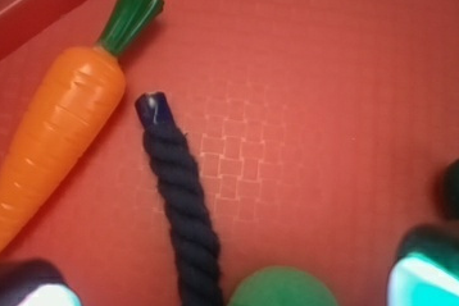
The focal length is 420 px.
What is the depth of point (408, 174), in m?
0.18
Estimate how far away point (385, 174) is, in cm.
18.4
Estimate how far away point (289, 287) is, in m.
0.14
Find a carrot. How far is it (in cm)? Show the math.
Position in the image: (80, 91)
Edges: (30, 104), (90, 143)
Size in pixels = √((90 - 30)² + (143 - 104)²) = 72 px
Real size ≈ 2.7 cm
Distance = focal length · real size / size in pixels = 420 · 2.7 / 72 = 15.8 cm
